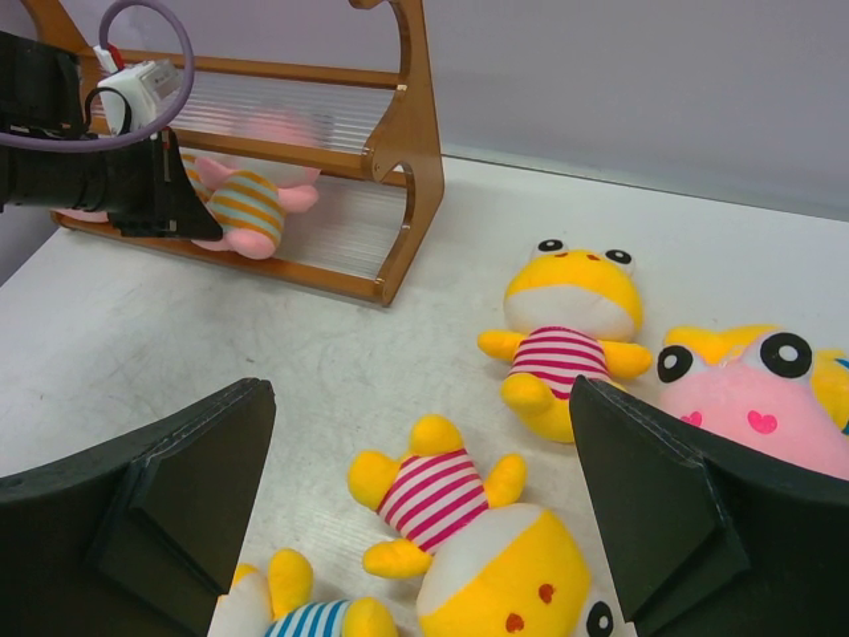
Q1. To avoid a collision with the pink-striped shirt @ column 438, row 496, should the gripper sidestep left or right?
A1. left

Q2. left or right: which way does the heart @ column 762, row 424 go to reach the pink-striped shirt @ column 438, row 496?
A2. left

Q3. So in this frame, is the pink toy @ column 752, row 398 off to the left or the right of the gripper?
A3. right

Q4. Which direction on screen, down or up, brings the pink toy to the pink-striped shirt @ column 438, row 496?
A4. down

